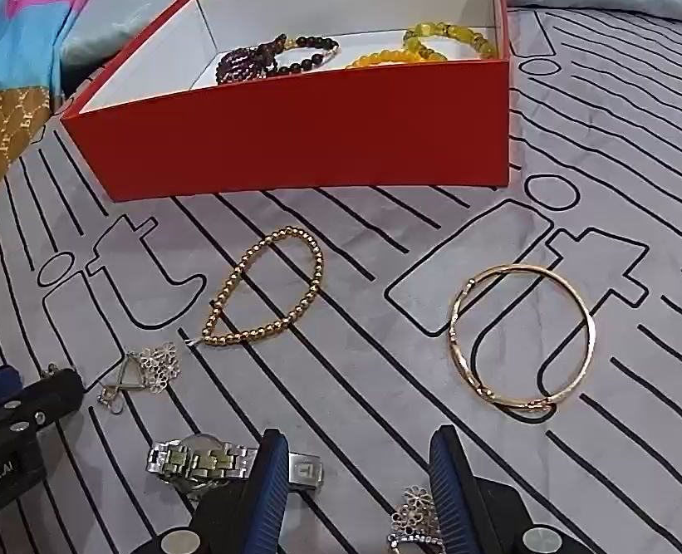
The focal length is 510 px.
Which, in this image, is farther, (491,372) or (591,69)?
(591,69)

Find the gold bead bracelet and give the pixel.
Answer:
[267,291]

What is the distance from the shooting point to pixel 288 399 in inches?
7.27

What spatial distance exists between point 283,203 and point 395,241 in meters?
0.063

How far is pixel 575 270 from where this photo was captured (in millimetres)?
191

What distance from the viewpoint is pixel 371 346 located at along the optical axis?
191 mm

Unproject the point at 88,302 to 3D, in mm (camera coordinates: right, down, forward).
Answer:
(-129, 11, 241)

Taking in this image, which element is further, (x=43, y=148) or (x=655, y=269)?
(x=43, y=148)

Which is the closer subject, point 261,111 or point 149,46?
point 261,111

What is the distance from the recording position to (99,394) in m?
0.205

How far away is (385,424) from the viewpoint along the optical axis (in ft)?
0.564

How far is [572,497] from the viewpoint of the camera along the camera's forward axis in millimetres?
140

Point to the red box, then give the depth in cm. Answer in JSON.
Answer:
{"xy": [305, 143], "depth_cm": 22.9}

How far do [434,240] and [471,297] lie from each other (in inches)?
1.28

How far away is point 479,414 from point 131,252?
0.191 m

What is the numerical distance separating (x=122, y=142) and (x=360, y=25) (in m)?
0.200

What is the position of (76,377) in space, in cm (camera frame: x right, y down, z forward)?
(-11.8, 4.2, 20.4)

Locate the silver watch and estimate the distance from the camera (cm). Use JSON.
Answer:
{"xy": [197, 460], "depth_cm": 16.5}

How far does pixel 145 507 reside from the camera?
17.0 centimetres

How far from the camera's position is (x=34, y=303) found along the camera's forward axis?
0.252 metres
